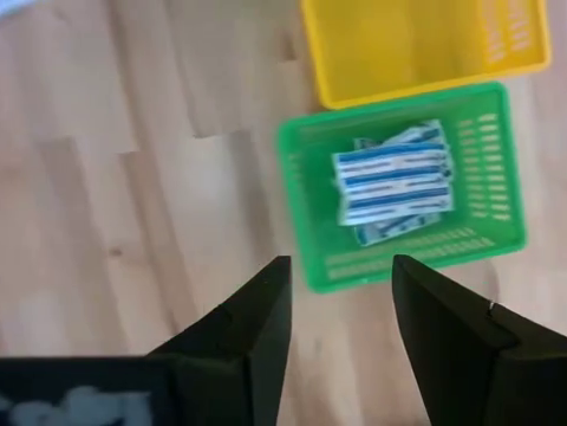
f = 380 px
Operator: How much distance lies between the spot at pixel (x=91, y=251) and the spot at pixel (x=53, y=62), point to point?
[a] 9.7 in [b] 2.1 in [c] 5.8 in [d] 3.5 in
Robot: [c]
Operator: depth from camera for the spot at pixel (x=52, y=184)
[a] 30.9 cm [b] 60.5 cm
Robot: [a]
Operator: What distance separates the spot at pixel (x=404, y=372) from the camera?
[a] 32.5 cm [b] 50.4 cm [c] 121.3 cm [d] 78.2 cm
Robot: [a]
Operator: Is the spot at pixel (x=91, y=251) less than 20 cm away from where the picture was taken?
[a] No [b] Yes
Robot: [a]
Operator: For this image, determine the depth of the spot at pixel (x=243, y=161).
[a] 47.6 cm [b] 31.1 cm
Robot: [b]
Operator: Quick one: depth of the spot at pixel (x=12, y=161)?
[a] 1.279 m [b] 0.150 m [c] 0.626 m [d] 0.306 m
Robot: [d]
